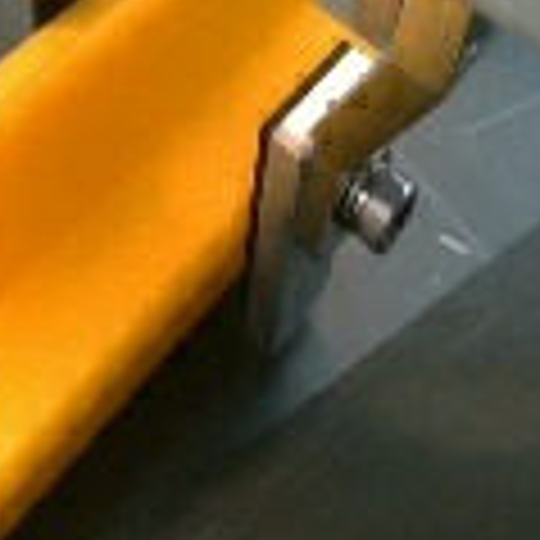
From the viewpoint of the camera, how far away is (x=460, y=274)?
0.165m

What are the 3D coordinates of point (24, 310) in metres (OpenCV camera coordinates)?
(-0.038, 0.005, 0.105)

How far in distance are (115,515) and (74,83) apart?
0.191 ft

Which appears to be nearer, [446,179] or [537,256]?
[537,256]

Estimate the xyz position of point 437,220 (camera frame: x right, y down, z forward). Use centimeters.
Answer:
(3.7, -0.8, 17.1)

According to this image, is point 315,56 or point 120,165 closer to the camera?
point 120,165

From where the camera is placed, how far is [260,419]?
0.141 m

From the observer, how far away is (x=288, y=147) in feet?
0.329

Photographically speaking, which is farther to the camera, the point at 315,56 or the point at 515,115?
the point at 515,115

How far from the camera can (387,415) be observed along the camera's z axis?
0.386ft

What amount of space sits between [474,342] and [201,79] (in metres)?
0.058

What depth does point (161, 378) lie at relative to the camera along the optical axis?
0.141 meters

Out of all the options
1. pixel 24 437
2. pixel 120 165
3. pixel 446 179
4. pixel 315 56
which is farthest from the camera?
pixel 446 179

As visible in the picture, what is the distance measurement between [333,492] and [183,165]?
0.158ft

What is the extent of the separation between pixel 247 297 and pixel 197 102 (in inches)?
1.10

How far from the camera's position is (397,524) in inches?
3.65

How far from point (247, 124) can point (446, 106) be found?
0.256 feet

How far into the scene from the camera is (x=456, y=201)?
174 millimetres

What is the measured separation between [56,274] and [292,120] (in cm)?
4.1

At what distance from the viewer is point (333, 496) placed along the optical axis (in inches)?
4.07

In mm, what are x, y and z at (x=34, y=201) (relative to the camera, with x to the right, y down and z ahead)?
(-37, -8, 109)

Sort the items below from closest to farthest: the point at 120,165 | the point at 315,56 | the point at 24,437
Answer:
the point at 24,437 < the point at 120,165 < the point at 315,56

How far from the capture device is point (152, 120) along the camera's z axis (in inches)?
4.82
